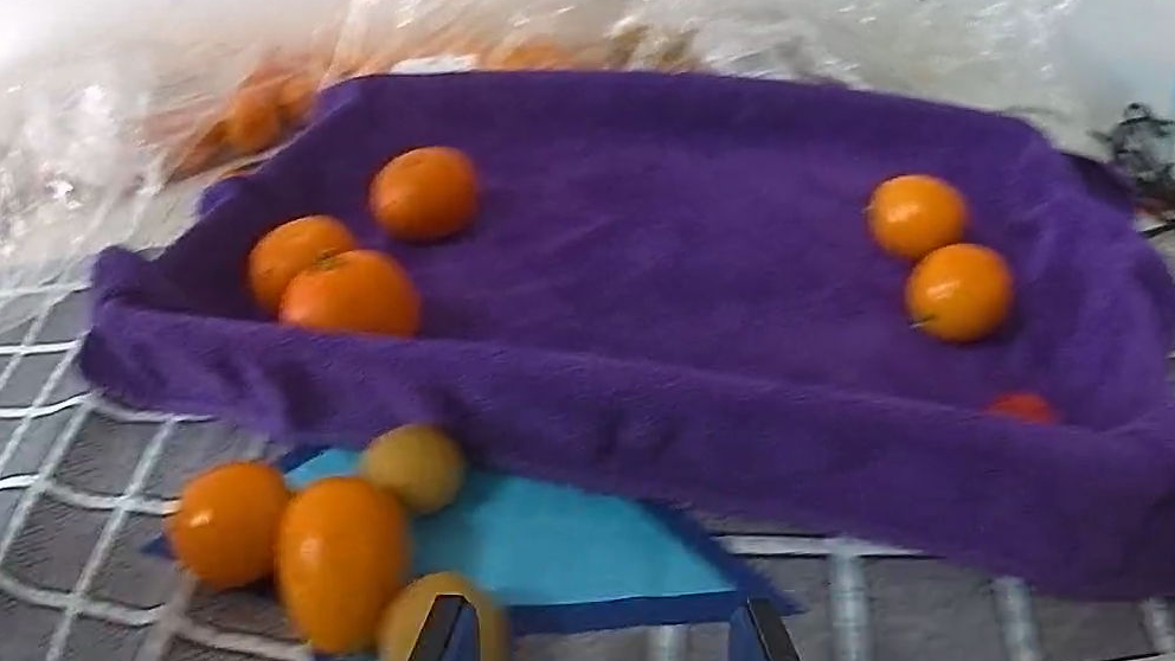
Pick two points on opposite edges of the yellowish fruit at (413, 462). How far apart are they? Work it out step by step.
Real span: about 2.4 cm
Edge pixels: (379, 437), (457, 493)
Apparent span = sqrt((457 - 379)^2 + (493 - 437)^2) = 96 px
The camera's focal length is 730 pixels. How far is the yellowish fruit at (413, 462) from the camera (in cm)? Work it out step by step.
Depth = focal length * real span / apparent span = 730 * 2.4 / 96 = 18.2 cm
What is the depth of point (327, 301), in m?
0.197
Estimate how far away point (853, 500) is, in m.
0.165
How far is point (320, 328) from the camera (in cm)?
18.8
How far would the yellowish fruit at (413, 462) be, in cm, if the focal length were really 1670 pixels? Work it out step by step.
Depth = focal length * real span / apparent span = 1670 * 2.4 / 96 = 41.8 cm
